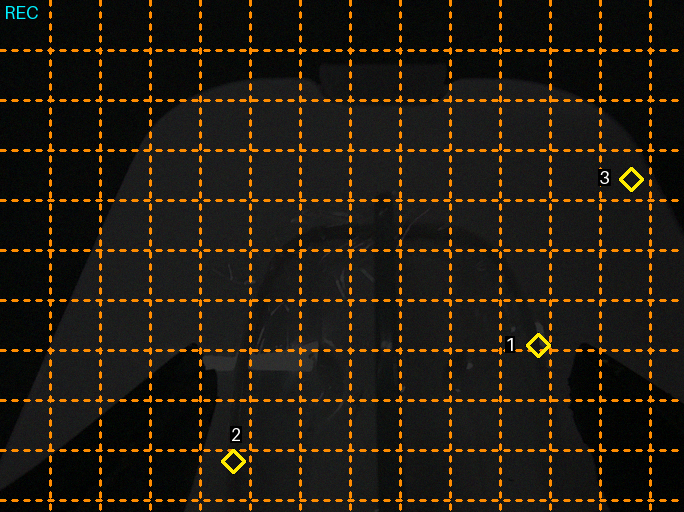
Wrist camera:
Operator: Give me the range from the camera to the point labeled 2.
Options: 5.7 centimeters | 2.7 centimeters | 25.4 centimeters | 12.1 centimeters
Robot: 12.1 centimeters
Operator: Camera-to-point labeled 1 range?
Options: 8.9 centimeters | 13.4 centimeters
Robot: 13.4 centimeters
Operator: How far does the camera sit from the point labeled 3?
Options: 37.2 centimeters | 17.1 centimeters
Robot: 17.1 centimeters
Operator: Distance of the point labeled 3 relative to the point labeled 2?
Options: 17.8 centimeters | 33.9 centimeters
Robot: 17.8 centimeters
